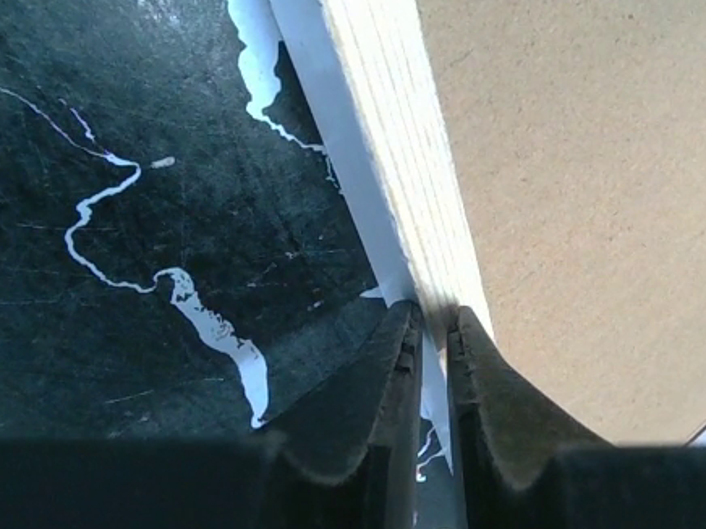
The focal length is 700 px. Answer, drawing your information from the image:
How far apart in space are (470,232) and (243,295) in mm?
50

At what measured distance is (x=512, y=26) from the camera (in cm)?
13.1

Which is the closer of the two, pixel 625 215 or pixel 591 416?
pixel 625 215

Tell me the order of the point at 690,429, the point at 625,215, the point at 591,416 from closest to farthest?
1. the point at 625,215
2. the point at 591,416
3. the point at 690,429

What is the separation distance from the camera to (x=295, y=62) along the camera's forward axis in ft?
0.388

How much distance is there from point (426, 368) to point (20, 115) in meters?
0.096

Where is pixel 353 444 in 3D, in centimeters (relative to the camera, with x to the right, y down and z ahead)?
(0.0, 1.9, 7.7)

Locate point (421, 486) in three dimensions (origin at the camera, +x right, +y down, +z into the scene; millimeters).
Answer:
(21, 67, 214)

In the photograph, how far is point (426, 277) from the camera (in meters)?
0.138

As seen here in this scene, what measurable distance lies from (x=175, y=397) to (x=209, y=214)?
1.61 inches

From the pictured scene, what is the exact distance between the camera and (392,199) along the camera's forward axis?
0.124 meters

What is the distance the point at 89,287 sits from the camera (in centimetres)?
12.4

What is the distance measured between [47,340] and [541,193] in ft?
0.345

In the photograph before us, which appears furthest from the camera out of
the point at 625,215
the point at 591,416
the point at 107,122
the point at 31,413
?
the point at 591,416

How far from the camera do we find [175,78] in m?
0.112

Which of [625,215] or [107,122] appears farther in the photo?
[625,215]

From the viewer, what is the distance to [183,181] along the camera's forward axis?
0.122 m

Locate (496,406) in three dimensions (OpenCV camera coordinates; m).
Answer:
(0.018, 0.018, 0.087)

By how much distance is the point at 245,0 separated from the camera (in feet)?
0.362

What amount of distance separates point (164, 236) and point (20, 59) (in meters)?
0.037

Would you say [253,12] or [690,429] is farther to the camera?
[690,429]

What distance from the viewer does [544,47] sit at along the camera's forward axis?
13.8 centimetres
